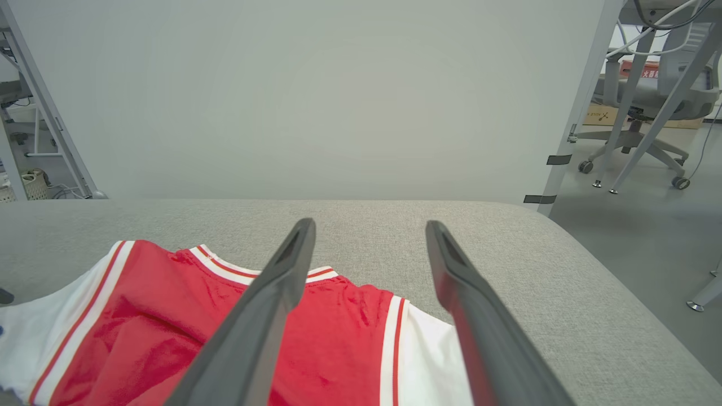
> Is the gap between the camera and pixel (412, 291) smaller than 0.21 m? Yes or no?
no
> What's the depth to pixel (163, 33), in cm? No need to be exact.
54 cm
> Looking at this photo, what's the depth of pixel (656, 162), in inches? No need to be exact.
64 in
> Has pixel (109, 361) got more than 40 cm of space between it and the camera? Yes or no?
no
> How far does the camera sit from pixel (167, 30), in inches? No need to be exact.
21 in
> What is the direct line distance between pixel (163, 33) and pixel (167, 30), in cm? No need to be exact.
1 cm
